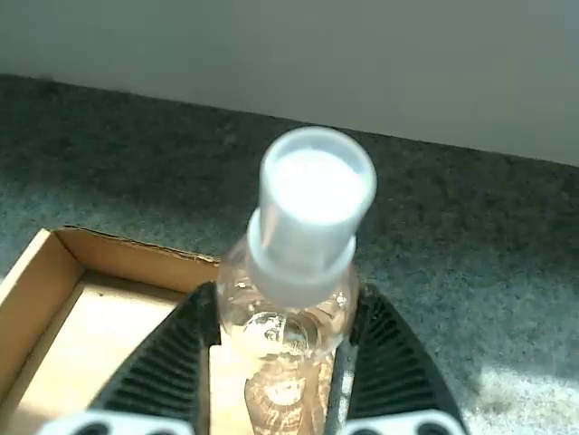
Tell me the distance from the camera to the surface at (352,36).
[1] 17 cm
[2] 54 cm
[3] 37 cm
[4] 25 cm
=> [4]
Estimate the true distance between the surface at (284,37) and the surface at (107,193).
[1] 22 cm
[2] 15 cm
[3] 46 cm
[4] 32 cm
=> [2]
Estimate the distance from the camera to the surface at (230,240).
[1] 14 cm
[2] 25 cm
[3] 46 cm
[4] 8 cm
=> [2]
Are the camera and the surface at (11,156) less than 10 cm apart?
[1] No
[2] Yes
=> [1]
What's the range from the camera to the surface at (284,37)?
[1] 62 cm
[2] 40 cm
[3] 26 cm
=> [3]
Say how much deeper the surface at (4,236) sits than the surface at (388,356).
[1] 7 cm
[2] 15 cm
=> [2]
